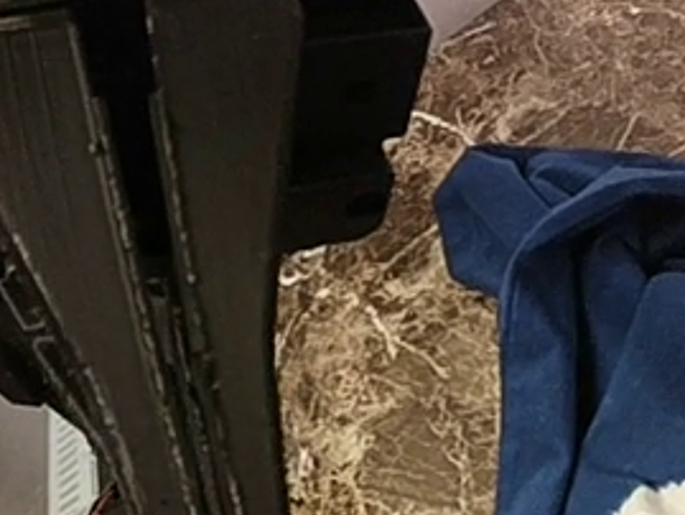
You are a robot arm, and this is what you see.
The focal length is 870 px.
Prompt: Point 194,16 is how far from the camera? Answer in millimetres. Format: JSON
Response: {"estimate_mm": 102}

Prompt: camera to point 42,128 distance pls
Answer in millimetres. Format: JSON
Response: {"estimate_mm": 94}

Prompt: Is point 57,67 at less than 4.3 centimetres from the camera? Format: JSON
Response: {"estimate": false}

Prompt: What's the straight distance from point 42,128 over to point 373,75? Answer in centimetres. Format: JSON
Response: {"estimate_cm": 6}

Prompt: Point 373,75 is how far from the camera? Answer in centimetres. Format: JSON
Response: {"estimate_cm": 14}

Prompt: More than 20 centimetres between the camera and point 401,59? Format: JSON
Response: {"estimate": false}

